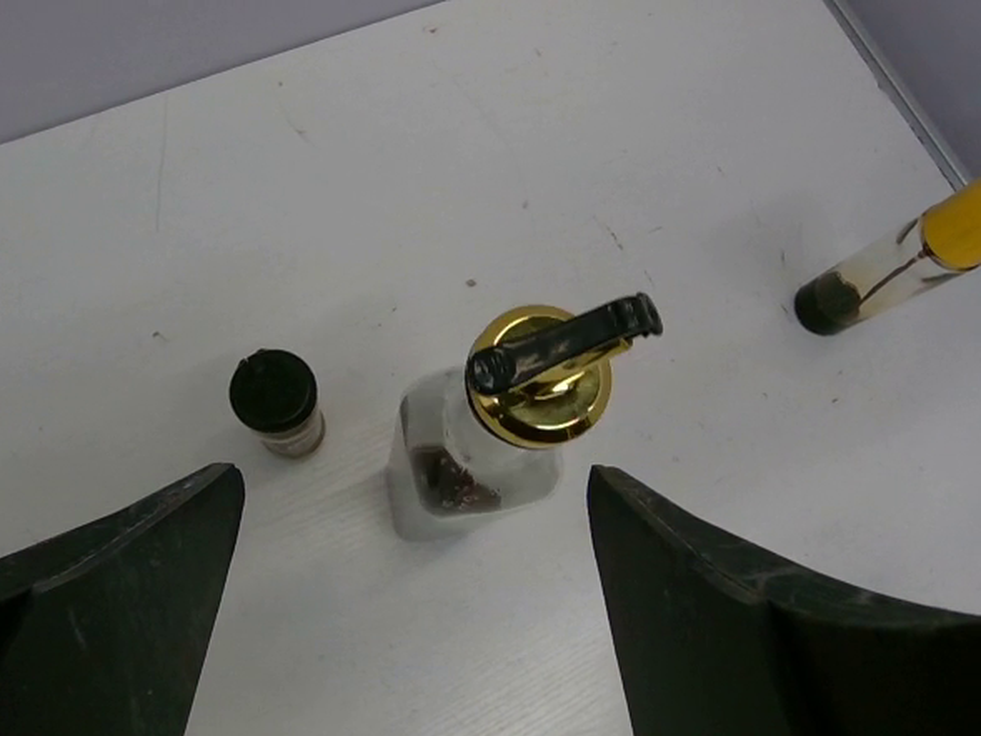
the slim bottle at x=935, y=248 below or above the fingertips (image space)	Above.
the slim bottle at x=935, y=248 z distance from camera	36 centimeters.
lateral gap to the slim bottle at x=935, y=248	Right by 28 centimeters.
